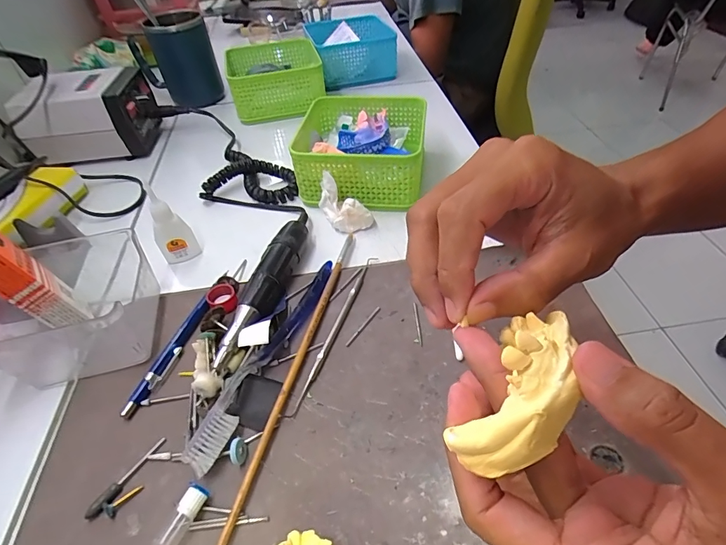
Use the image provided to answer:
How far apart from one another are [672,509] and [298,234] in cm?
31.3

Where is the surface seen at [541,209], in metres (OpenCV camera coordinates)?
(0.077, -0.027, 0.176)

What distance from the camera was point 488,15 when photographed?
98.7 cm

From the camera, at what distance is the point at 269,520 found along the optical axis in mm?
230

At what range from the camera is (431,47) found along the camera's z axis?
96.9 cm

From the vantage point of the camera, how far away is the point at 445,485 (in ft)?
0.775

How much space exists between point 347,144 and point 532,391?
0.379m

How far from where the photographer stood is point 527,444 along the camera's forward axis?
12.3cm

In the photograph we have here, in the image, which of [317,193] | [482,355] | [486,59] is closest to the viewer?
[482,355]

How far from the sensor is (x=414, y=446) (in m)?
0.253

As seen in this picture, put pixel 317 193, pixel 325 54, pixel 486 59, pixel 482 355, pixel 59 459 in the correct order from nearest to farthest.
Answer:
pixel 482 355, pixel 59 459, pixel 317 193, pixel 325 54, pixel 486 59

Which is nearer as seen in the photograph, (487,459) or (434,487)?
(487,459)

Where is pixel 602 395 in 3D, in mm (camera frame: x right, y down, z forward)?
(73, 37, 123)

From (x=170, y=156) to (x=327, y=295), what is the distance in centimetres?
38.1

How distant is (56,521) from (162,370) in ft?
0.332

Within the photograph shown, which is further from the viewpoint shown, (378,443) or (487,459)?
(378,443)

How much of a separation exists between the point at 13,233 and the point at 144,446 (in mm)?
275

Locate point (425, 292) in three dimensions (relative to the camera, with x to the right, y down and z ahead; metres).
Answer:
(0.027, 0.009, 0.179)

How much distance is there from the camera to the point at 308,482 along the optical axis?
24.4cm

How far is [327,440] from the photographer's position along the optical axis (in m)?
0.260

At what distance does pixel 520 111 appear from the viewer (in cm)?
110.7

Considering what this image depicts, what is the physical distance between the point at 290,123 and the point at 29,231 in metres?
0.337

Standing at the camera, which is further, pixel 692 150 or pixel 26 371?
pixel 26 371
